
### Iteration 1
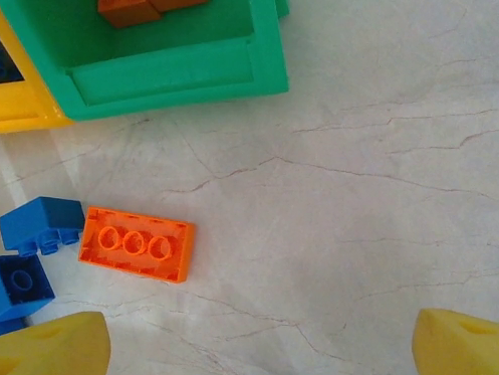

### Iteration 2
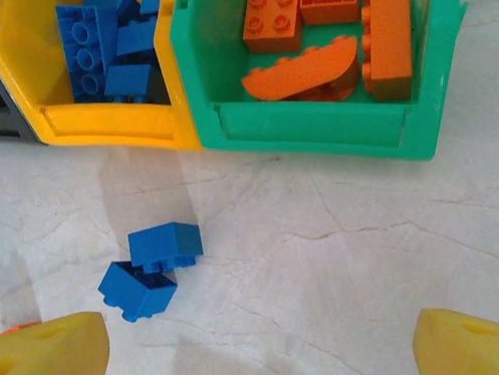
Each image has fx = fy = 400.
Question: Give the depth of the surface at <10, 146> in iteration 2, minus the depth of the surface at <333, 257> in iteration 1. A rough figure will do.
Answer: 12 cm

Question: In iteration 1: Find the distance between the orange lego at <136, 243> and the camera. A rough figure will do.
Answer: 22 cm

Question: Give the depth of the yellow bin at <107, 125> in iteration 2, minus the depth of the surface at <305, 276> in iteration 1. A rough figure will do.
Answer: 4 cm

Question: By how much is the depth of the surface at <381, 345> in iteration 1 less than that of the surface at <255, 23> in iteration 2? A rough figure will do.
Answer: 4 cm

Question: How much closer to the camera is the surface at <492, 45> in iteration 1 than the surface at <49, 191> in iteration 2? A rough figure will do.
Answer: 11 cm

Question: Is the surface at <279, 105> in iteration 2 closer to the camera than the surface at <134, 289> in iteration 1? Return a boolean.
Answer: true

